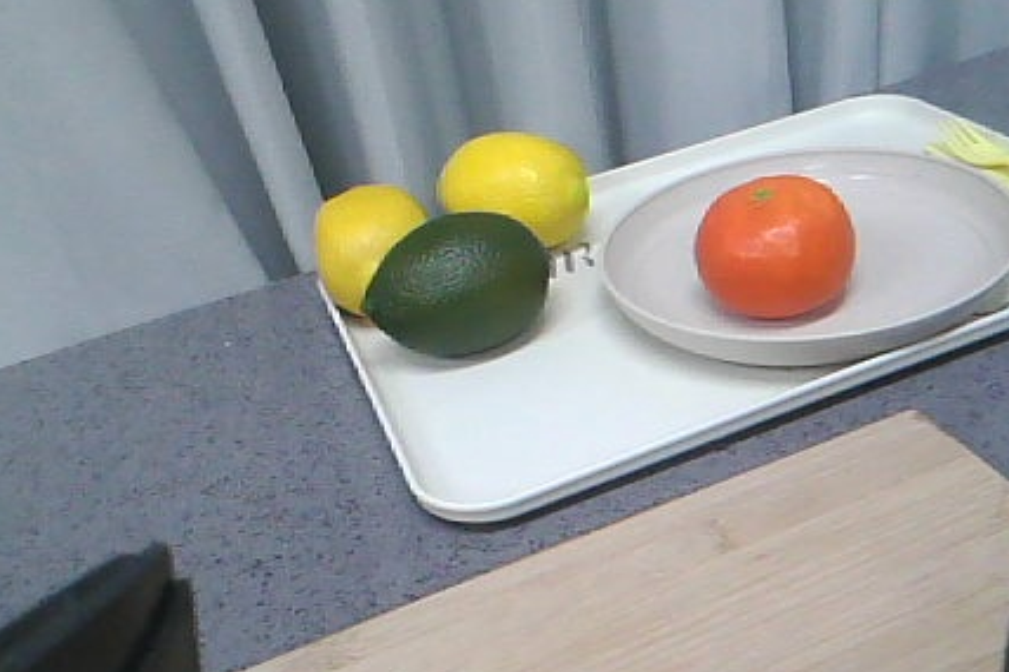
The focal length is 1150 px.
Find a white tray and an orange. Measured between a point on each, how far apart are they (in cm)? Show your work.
White tray: pixel (583, 404), depth ≈ 49.6 cm
Orange: pixel (776, 244), depth ≈ 49.3 cm
Difference across the image ≈ 10.7 cm
Depth difference = 49.6 - 49.3 = 0.3 cm
Straight-line distance = √(difference across the image² + depth difference²) = √(10.7² + 0.3²) = 10.7 cm
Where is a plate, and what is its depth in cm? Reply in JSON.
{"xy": [939, 227], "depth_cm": 58.4}
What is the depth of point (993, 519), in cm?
38.2
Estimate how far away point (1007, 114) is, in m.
0.702
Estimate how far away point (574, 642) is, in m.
0.367
